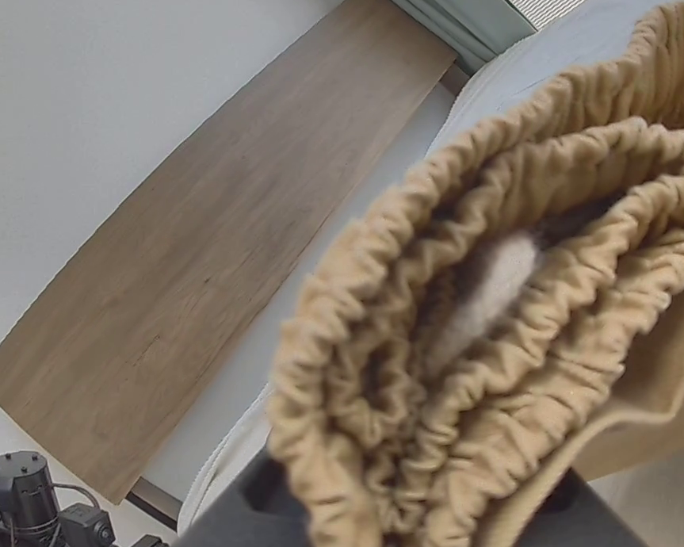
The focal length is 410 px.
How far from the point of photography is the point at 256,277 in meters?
0.948

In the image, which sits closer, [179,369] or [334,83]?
[179,369]

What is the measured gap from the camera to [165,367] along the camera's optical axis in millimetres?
879

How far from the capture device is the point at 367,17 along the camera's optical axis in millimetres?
1075

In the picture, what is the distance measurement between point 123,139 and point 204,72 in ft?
0.912

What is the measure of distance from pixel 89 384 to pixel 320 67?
944mm

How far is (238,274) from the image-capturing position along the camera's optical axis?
3.075ft

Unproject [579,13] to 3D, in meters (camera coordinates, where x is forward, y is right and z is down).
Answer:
(0.713, 0.548, -0.572)

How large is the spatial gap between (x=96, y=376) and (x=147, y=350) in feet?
0.412

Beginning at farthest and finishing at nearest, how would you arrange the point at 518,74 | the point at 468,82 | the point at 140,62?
the point at 468,82 > the point at 140,62 > the point at 518,74

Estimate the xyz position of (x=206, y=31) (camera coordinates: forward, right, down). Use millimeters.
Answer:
(992, -402, -640)

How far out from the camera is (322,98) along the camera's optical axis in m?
1.022

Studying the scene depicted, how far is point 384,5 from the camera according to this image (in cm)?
109.5

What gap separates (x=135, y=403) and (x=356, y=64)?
3.284ft

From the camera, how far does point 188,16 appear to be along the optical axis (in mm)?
975

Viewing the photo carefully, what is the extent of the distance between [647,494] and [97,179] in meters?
1.078

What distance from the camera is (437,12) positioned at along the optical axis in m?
1.022

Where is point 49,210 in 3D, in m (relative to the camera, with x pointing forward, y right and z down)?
(0.861, -0.678, -0.102)

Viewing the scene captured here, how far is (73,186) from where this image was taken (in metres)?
0.881

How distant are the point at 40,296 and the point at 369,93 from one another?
950 millimetres

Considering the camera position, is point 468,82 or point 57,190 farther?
point 468,82

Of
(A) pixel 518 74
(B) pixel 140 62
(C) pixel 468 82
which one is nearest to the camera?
(A) pixel 518 74
